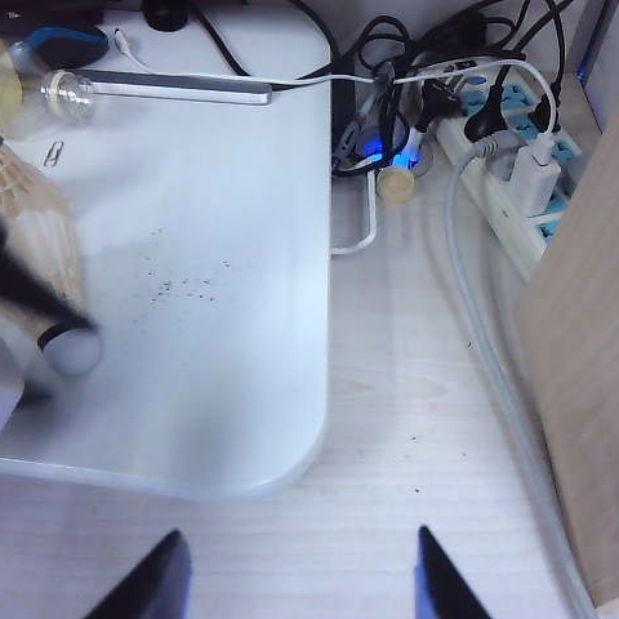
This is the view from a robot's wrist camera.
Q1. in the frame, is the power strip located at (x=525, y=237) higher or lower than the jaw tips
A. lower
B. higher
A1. B.

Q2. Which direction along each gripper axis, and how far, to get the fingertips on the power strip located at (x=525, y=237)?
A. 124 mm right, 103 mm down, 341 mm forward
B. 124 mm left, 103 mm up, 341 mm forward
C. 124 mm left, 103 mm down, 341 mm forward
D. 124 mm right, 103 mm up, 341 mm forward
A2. A.

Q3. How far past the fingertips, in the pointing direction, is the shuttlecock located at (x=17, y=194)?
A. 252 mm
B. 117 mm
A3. A.

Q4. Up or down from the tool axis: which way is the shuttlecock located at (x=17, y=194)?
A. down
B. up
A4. A.

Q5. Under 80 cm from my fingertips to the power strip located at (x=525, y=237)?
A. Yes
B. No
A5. A.

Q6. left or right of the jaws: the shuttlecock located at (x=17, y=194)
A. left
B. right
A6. A.

